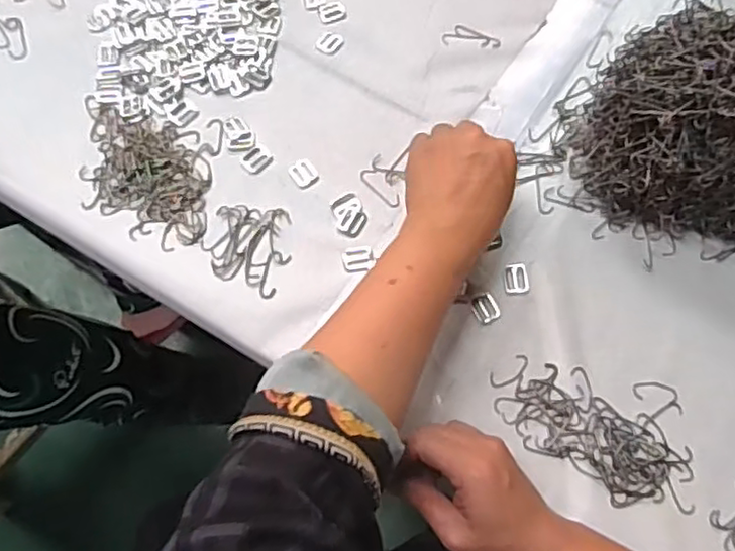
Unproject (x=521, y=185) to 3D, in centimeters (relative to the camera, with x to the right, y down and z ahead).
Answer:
(12.5, -7.3, 52.8)

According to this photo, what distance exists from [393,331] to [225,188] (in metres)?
0.230

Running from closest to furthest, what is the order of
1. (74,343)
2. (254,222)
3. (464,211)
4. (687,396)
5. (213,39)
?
(464,211), (687,396), (254,222), (213,39), (74,343)

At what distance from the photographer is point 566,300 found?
0.497 metres

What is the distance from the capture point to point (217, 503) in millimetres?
311

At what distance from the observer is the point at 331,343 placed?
379mm

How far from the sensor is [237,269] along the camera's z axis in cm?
51.7

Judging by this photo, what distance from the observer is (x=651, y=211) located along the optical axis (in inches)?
19.63

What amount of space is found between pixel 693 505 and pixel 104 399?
22.50 inches

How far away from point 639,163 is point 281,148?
283 millimetres

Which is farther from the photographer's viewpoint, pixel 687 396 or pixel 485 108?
pixel 485 108

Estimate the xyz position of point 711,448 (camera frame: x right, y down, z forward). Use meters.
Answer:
(0.245, 0.124, 0.456)

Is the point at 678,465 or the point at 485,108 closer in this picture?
the point at 678,465

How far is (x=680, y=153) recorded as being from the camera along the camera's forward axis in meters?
0.463

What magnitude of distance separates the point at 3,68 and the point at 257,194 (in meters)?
0.254

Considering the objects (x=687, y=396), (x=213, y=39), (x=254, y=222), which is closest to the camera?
(x=687, y=396)

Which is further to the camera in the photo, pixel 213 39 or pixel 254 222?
pixel 213 39

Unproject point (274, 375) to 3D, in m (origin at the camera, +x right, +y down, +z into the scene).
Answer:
(-0.051, 0.055, 0.367)

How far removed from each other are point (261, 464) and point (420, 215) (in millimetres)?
188

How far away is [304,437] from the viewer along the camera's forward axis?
325 millimetres

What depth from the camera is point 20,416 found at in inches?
26.78

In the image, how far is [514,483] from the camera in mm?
396

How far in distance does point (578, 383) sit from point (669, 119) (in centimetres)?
20.2
